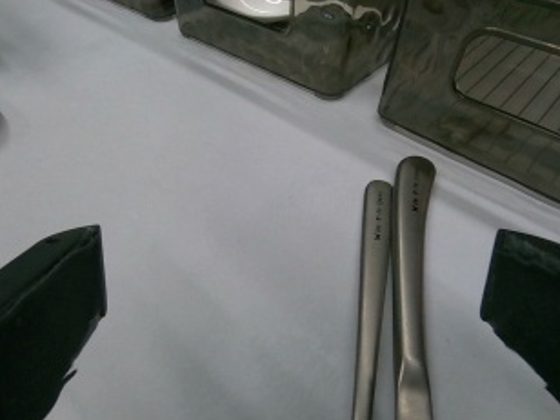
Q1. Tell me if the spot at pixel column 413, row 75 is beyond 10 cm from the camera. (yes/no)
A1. Yes.

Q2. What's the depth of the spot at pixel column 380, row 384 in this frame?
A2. In camera coordinates, the spot at pixel column 380, row 384 has a depth of 13.1 cm.

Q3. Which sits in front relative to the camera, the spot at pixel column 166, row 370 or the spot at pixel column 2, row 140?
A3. In this photo, of the spot at pixel column 166, row 370 and the spot at pixel column 2, row 140, the one closer to the camera is the spot at pixel column 166, row 370.

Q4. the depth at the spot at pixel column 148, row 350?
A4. From the viewpoint of this photo, the spot at pixel column 148, row 350 is 13.7 cm away.

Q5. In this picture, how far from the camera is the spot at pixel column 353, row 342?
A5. Relative to the camera, the spot at pixel column 353, row 342 sits at a depth of 14.1 cm.

